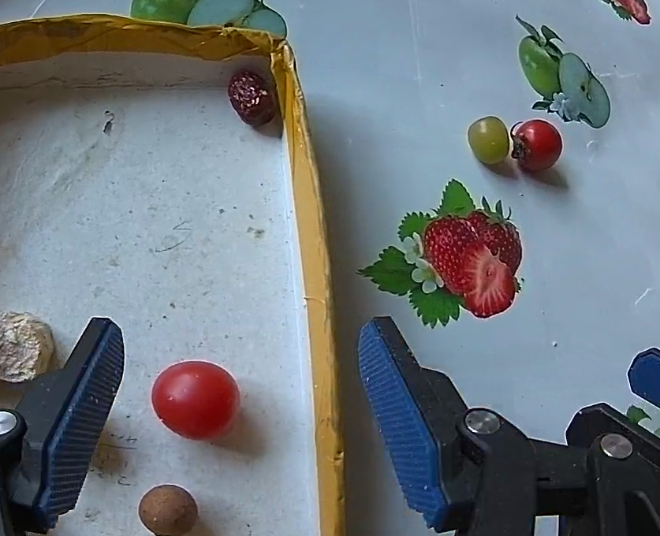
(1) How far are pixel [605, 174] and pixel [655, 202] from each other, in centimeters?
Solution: 5.1 cm
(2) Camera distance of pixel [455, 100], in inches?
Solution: 10.8 in
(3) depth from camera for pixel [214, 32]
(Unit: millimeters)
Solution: 207 mm
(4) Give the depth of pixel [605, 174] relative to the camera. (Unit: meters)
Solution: 0.291 m
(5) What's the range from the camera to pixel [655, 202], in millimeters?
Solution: 294 mm
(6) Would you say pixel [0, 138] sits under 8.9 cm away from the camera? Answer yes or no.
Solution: no
